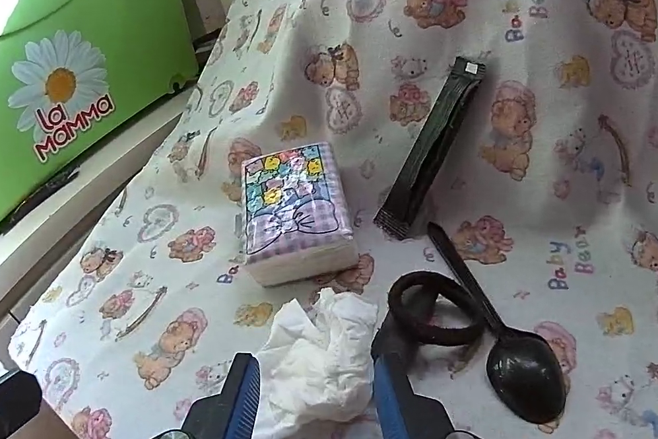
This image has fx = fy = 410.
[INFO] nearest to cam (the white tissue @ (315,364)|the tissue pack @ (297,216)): the white tissue
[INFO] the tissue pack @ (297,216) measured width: 0.050 meters
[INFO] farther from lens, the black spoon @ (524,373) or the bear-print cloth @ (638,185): the bear-print cloth
